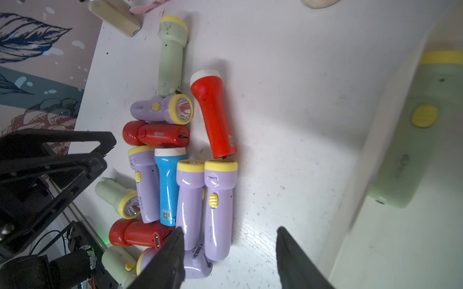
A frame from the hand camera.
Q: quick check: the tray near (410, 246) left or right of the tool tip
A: Right.
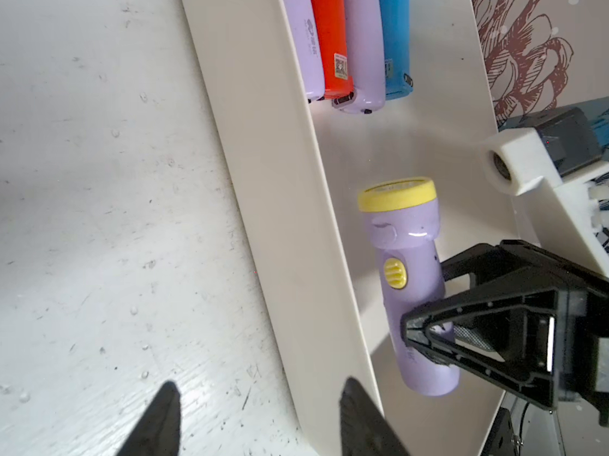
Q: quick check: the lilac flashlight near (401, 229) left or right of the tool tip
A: Right.
